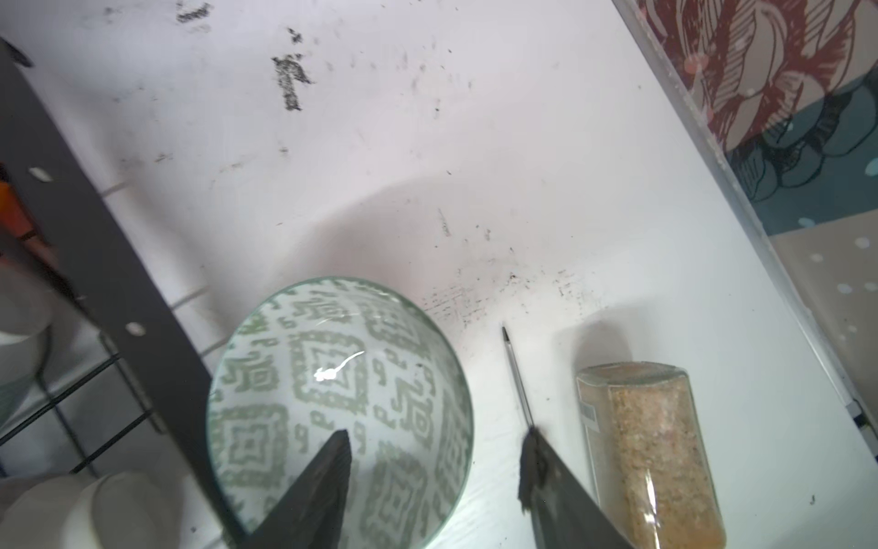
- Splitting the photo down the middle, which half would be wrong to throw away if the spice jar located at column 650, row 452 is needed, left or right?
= right
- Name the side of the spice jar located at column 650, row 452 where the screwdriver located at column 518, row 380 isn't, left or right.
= right
